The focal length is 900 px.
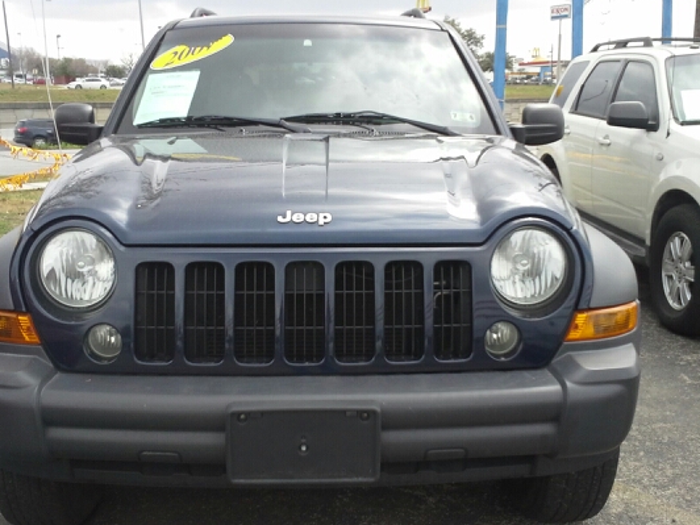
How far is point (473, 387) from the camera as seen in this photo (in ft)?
7.90

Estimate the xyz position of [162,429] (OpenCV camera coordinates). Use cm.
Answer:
(-49, 44, 235)

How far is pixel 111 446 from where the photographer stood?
2361 mm

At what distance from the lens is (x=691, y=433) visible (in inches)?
155

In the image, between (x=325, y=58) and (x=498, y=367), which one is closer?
(x=498, y=367)

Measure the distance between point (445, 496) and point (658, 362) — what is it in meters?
2.21

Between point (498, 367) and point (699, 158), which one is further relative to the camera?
point (699, 158)

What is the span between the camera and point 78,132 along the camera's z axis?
13.1 feet

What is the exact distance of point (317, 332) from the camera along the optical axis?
2.48m

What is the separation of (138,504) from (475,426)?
4.63 feet

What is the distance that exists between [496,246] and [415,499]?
1177 millimetres

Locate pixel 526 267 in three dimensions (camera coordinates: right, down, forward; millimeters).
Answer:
(492, 15, 2524)

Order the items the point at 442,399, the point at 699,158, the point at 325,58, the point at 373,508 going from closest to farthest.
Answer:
the point at 442,399, the point at 373,508, the point at 325,58, the point at 699,158

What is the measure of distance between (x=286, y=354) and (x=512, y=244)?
698 mm

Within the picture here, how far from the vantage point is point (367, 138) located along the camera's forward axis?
10.9ft

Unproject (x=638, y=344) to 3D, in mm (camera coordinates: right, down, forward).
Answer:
(853, 241, 2682)

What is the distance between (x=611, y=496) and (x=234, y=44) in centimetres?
241

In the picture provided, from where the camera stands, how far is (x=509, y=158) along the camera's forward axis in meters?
3.08

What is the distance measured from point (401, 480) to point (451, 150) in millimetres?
1231

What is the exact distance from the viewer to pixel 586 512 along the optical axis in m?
2.91

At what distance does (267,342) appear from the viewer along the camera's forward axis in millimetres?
2473

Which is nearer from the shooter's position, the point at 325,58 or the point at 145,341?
the point at 145,341

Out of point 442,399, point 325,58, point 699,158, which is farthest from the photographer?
point 699,158
